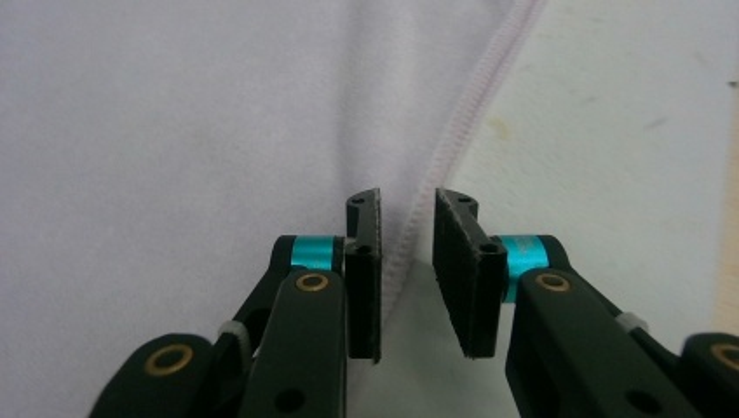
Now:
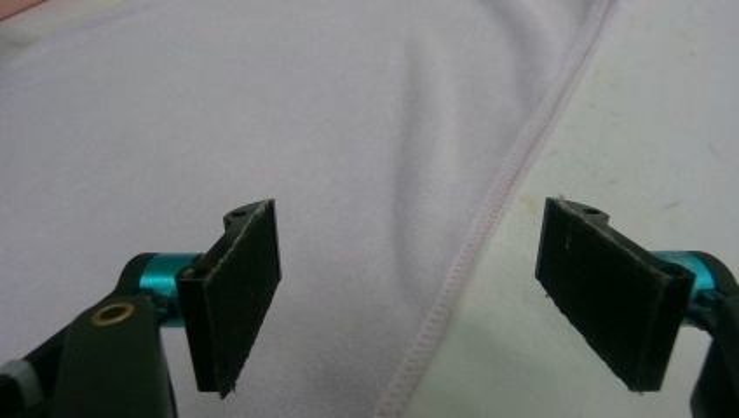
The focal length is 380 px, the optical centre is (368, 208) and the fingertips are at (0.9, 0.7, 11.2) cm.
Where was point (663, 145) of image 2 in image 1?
[647, 55]
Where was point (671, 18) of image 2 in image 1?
out of view
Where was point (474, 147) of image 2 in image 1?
[435, 62]
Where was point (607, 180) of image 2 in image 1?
[586, 97]
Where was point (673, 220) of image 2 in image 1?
[657, 140]
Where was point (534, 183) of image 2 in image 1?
[504, 103]
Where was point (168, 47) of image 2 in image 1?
out of view
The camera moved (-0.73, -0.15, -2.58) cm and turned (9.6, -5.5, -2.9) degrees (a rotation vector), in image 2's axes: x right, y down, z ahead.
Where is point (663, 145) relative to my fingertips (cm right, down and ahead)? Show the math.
Match in image 1: (647, 55)
Lens distortion: small
Corrected for the turn = (647, 55) rotated by (-9.6, 5.5, 2.9) degrees = (697, 131)
Shift in x = 697 - 663 = 34 px
Pixels from centre = 697 - 368 = 329 px
Depth = (focal length × move right - pixels from centre × move ahead) / shift = (380 × (-0.73) - 329 × (-2.58)) / 34 = (-277.4 - (-848.82)) / 34 = 571.42 / 34 = 16.8 cm
Right of the camera ≈ 13.2 cm
Down from the camera ≈ -2.8 cm
From the fingertips = (right, down, depth) - fingertips = (13.2, -2.8, 16.8) - (0.9, 0.7, 11.2) = (12.3, -3.5, 5.6) cm
Would the fingertips close on that exact spot? no
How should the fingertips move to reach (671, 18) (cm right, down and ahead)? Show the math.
Match in image 1: out of view, so can't triangulate
Depth ≈ 23.2 cm
Right of the camera ≈ 18.7 cm
Down from the camera ≈ -11.7 cm
From the fingertips = (right, down, depth) - fingertips = (18.7, -11.7, 23.2) - (0.9, 0.7, 11.2) = (17.8, -12.4, 12.0) cm
Would the fingertips close on that exact spot? no
